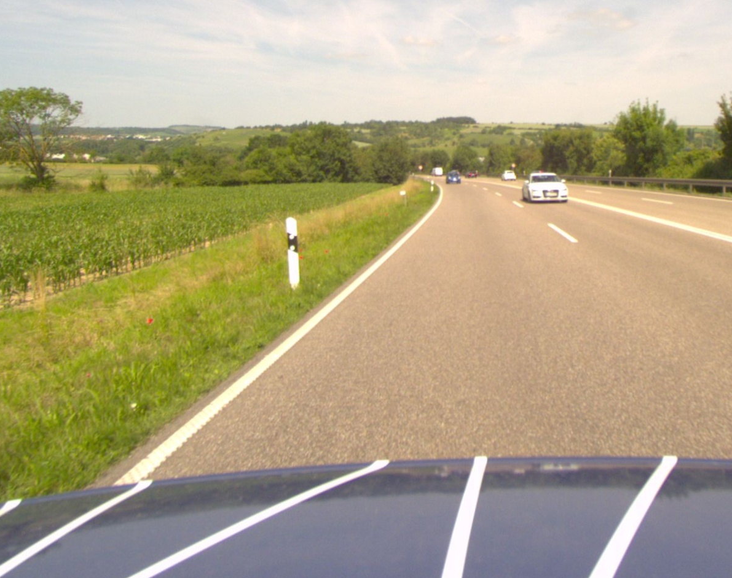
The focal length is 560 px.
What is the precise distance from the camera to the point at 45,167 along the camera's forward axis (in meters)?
68.4

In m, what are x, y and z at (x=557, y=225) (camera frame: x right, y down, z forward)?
(5.65, -1.76, 15.67)

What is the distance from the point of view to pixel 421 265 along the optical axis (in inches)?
405

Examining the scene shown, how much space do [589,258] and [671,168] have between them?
34400mm

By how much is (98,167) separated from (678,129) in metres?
60.4

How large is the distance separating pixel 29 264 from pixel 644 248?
13797mm

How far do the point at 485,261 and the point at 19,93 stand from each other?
67.1 metres

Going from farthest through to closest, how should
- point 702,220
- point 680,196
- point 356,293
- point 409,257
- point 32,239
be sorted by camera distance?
1. point 680,196
2. point 32,239
3. point 702,220
4. point 409,257
5. point 356,293

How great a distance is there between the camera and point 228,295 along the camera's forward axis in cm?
926

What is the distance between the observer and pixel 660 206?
68.5 feet

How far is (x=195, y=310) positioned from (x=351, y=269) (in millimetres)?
2722

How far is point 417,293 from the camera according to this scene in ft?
26.1

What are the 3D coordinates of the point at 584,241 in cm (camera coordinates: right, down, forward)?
(497, -97, 1196)

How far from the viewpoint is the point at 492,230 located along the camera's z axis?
15182mm

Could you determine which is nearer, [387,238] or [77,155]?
[387,238]

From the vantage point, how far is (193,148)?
78229mm

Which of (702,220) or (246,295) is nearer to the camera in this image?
(246,295)

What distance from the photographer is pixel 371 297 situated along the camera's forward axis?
26.1 feet

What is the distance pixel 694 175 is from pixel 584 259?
95.5 ft

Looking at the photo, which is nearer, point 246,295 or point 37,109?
point 246,295

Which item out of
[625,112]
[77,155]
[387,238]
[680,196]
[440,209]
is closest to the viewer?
[387,238]

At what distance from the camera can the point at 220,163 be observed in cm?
7752

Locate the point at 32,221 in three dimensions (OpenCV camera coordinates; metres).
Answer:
(-13.47, -3.11, 26.71)
